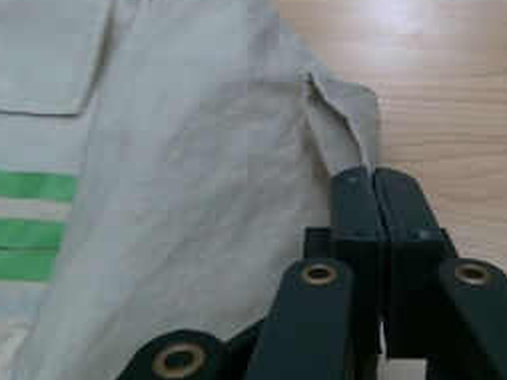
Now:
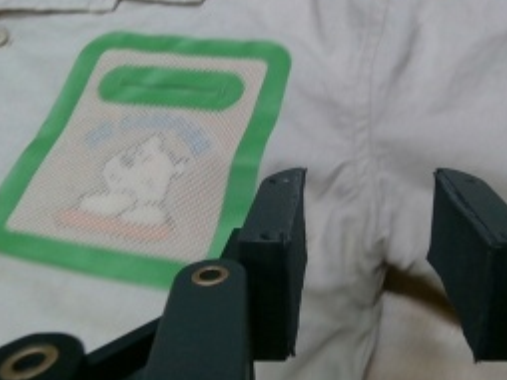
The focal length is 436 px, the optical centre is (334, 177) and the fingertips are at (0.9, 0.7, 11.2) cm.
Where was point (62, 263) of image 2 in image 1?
out of view
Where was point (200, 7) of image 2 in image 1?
[79, 118]
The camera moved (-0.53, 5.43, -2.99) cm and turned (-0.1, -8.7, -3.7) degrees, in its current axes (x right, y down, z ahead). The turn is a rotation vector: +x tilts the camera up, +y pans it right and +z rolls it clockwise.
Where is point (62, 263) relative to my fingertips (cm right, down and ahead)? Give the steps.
Match in image 1: out of view, so can't triangulate
Depth ≈ 13.3 cm
Right of the camera = (x - centre x) × depth / focal length = (62 - 334) × 13.3 / 436 = -8.3 cm
Down from the camera = (y - centre y) × depth / focal length = (263 - 177) × 13.3 / 436 = 2.6 cm
Offset = (right, down, depth) - fingertips = (-8.3, 2.6, 13.3) - (0.9, 0.7, 11.2) = (-9.2, 1.9, 2.1) cm
Between the fingers? no
